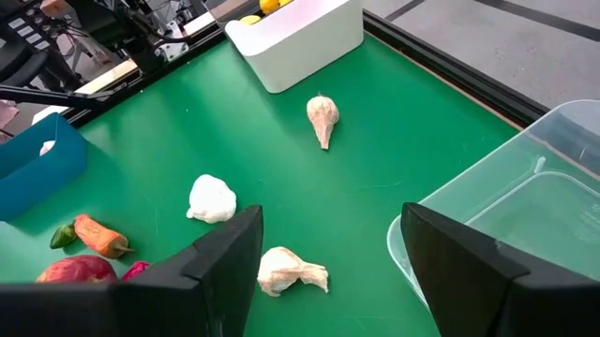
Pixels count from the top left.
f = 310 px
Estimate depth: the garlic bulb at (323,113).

38.6 cm from the camera.

